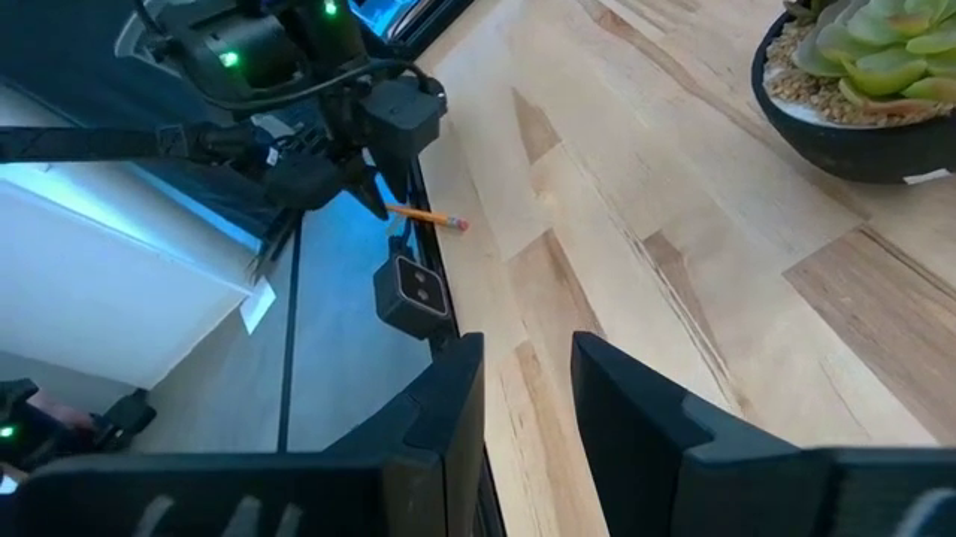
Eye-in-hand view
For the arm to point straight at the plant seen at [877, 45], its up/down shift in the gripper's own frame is 7.0 cm up.
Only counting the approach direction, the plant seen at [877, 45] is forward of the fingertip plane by 8.4 cm.
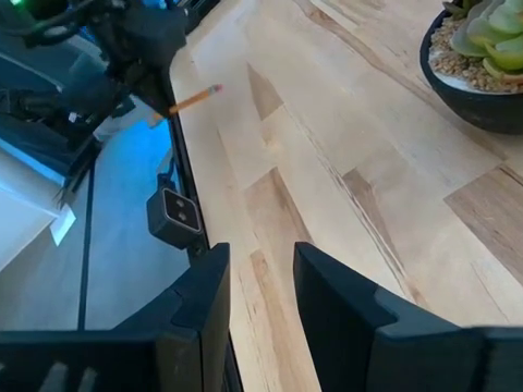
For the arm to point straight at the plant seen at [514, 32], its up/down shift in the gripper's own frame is 7.0 cm up.
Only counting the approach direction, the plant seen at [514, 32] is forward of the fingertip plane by 8.3 cm.
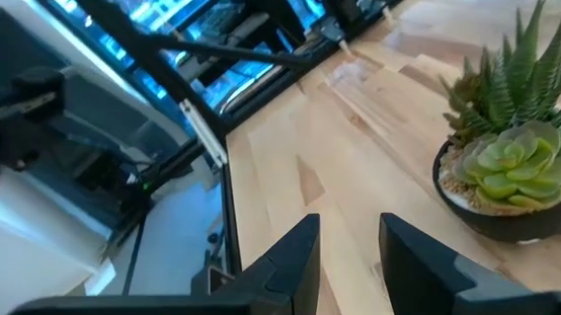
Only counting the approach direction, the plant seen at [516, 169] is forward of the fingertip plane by 8.9 cm.
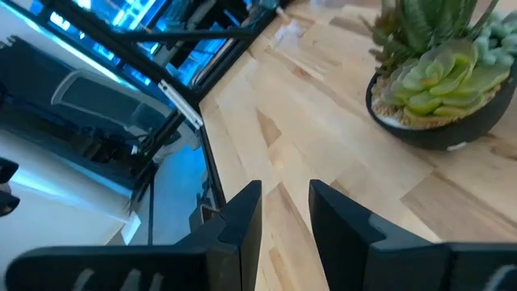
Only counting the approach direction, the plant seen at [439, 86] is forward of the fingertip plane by 8.7 cm.
